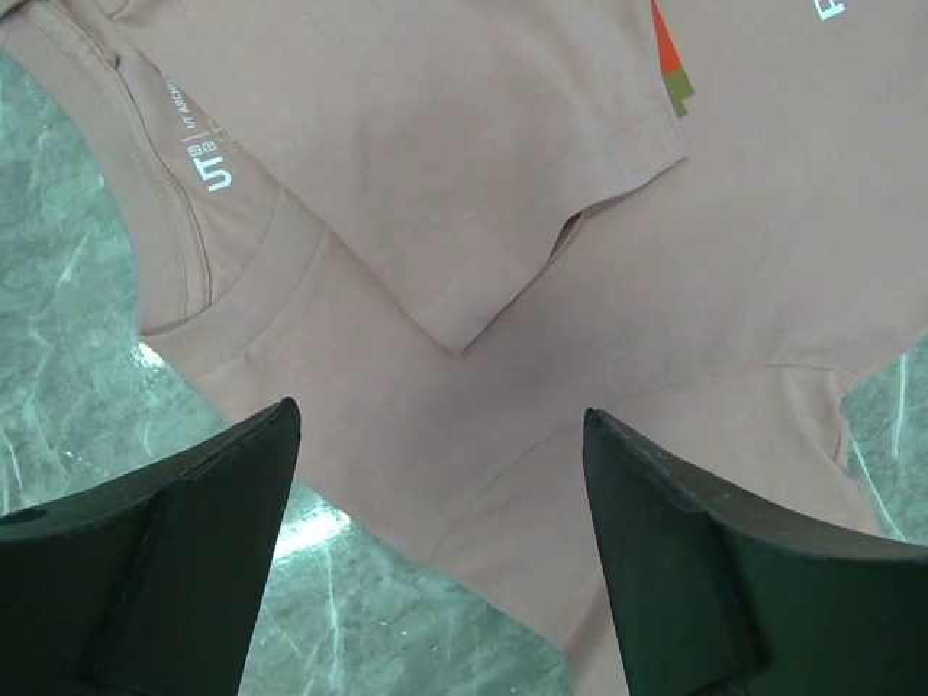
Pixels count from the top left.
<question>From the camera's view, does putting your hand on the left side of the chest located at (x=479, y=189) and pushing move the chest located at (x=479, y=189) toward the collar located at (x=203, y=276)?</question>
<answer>no</answer>
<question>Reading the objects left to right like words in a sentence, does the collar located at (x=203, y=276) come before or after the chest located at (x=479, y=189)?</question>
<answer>before</answer>
